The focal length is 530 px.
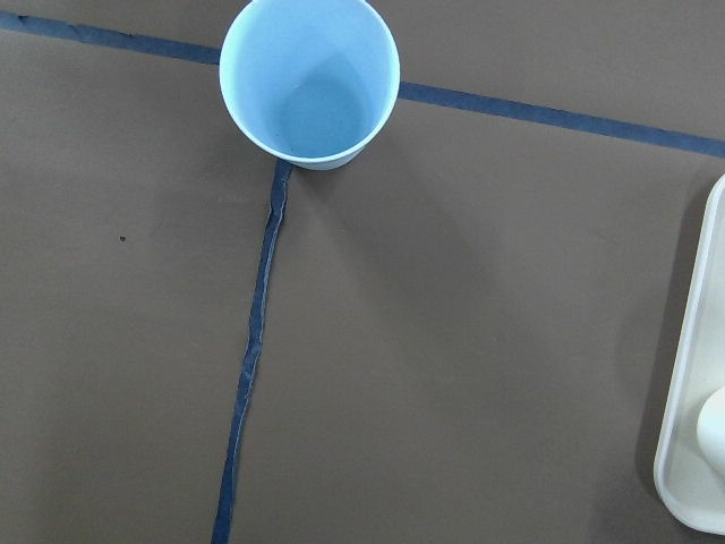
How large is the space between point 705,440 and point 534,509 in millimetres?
108

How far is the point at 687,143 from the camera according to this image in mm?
314

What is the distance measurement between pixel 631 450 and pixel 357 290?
0.191m

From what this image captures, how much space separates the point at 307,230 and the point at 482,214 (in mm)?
103

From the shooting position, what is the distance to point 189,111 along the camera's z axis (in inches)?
12.06

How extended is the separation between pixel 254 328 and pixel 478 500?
16.9 cm

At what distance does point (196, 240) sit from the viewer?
30.8 centimetres

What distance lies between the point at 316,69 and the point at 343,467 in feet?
0.753

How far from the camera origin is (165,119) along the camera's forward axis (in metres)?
0.306

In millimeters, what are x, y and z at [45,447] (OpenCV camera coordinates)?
(-186, 101, 308)

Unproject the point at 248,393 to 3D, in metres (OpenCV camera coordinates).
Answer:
(-0.067, 0.070, 0.310)

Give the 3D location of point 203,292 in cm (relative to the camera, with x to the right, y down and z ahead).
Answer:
(-9.4, 1.0, 30.9)

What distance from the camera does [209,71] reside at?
306 millimetres

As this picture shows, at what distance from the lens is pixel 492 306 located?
12.33 inches

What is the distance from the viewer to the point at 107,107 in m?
0.305

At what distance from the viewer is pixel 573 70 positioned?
0.311 meters

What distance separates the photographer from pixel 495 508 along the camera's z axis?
0.315m

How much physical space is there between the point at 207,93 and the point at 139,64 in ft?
0.140
